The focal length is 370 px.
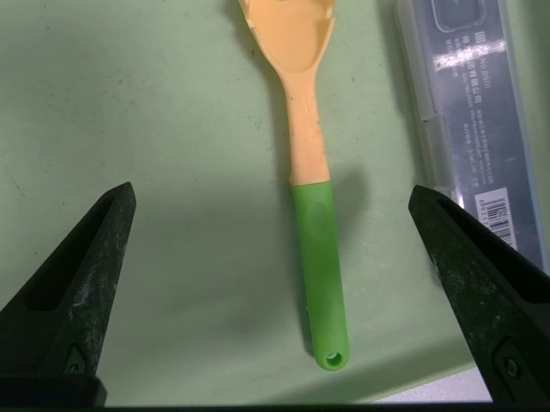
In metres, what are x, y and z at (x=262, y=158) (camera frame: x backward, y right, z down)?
(-0.149, -0.005, -0.019)

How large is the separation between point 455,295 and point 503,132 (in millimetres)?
76

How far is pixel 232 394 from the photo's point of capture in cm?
15.5

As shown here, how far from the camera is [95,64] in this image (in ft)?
0.454

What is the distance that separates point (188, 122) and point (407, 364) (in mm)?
137

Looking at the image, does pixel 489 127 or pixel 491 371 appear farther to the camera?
pixel 489 127

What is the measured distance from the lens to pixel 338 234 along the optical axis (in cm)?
15.5

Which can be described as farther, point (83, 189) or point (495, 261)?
point (83, 189)

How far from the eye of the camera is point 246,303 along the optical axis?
153mm

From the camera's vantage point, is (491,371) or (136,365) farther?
(136,365)

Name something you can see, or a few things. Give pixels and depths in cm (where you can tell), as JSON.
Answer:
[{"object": "spatula", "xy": [313, 188], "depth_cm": 13.9}, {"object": "clear plastic case", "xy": [469, 114]}, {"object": "pale green tray", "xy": [51, 114], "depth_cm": 13.7}]

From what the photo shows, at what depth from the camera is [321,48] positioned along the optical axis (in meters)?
0.136

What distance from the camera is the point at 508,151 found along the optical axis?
14.6 cm

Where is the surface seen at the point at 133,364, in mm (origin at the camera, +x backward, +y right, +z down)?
(-148, -59, 66)

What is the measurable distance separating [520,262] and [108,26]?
0.155 m

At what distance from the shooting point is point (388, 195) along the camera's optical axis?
0.514 ft

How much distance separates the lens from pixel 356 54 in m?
0.151

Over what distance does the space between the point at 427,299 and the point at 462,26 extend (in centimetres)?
10.8
